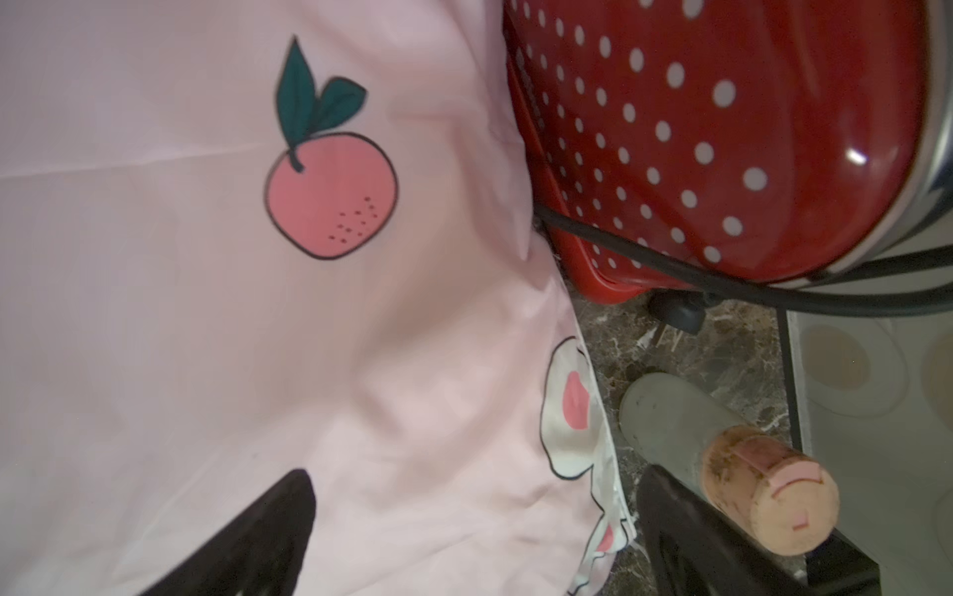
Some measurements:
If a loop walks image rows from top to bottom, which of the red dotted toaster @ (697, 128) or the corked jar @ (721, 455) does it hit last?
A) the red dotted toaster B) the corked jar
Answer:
B)
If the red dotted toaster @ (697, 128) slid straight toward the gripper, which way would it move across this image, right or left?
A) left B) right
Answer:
A)
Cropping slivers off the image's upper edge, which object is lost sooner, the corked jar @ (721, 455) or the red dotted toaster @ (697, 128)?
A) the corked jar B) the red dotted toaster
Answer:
B)
